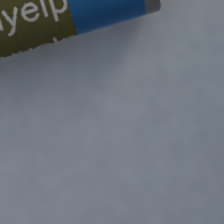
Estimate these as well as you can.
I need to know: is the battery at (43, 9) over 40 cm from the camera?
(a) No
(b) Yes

(a) No

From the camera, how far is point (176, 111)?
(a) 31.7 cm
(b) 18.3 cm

(b) 18.3 cm

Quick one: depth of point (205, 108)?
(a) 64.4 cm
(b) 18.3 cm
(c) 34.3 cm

(b) 18.3 cm

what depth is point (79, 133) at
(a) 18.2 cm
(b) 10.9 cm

(a) 18.2 cm

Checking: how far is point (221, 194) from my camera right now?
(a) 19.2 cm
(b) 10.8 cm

(a) 19.2 cm

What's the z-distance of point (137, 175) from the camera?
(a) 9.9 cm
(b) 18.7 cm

(b) 18.7 cm

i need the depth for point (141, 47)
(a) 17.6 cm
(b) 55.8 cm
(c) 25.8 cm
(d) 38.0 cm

(a) 17.6 cm

